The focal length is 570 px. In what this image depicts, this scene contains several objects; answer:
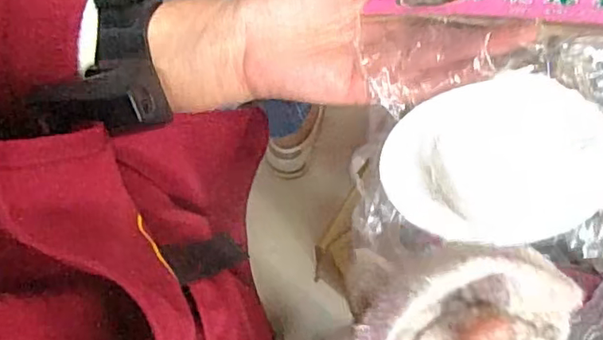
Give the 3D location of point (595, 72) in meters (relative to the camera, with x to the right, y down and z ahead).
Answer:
(0.132, -0.044, 0.257)

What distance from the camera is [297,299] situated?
0.86 meters

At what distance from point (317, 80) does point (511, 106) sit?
0.313 ft

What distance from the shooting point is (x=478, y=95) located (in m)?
0.27

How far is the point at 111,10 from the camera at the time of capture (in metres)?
0.31

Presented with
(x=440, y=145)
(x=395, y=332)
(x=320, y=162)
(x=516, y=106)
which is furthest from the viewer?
(x=320, y=162)

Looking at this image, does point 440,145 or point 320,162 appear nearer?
point 440,145

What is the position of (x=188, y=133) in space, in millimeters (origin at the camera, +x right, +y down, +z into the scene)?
(-97, -31, 493)

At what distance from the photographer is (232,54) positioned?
0.30 meters

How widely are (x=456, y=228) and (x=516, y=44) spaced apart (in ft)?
0.38

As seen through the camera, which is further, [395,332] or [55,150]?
[395,332]

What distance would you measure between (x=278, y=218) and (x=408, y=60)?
0.62 meters

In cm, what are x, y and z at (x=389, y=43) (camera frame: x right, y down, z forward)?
(4.7, -6.7, 30.2)

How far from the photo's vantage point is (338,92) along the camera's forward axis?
0.29 metres

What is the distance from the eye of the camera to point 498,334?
32.0 cm

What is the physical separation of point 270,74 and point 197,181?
9.96 inches

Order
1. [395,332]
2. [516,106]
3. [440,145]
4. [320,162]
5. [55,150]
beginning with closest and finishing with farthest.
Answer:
[55,150], [516,106], [440,145], [395,332], [320,162]

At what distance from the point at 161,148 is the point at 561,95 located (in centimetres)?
32.0

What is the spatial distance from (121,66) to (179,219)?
0.18 metres

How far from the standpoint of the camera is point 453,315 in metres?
0.37

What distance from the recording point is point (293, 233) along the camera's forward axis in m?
0.89

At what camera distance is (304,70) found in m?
0.29

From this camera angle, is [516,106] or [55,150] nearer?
[55,150]
